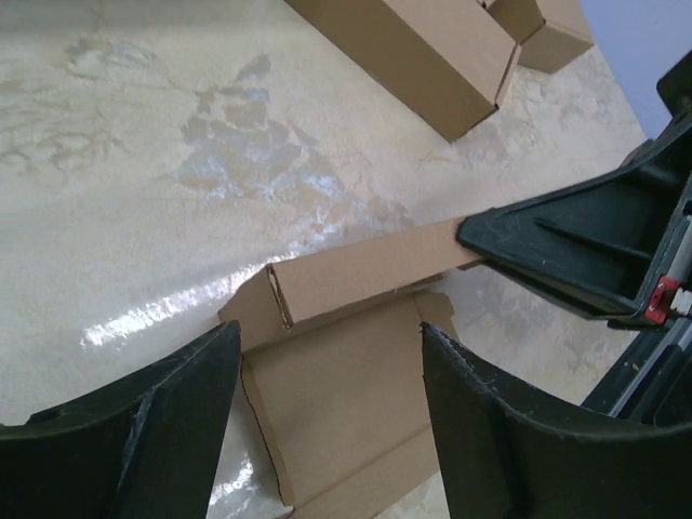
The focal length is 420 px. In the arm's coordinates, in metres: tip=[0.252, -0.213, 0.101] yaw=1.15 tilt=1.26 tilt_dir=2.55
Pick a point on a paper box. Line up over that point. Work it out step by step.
Paper box: pixel (332, 367)
Spot straight below the gripper: (256, 364)
Gap right in the image: about 0.045 m
Gap up in the image: about 0.000 m
Image right, in the arm's axes = (cos(yaw), sin(yaw)) = (cos(1.15), sin(1.15)) = (0.408, 0.913)
Image up, in the arm's axes = (-sin(yaw), cos(yaw)) = (-0.913, 0.408)
Move = gap right * image right + gap up * image up = 0.045 * (0.408, 0.913) + 0.000 * (-0.913, 0.408) = (0.018, 0.041) m
Target = tip + move = (0.252, -0.213) + (0.018, 0.041) = (0.270, -0.172) m
Distance to move = sqrt(0.018^2 + 0.041^2) = 0.045 m
Lined up before moving (within 0.02 m)? 0.045 >= 0.02, so no
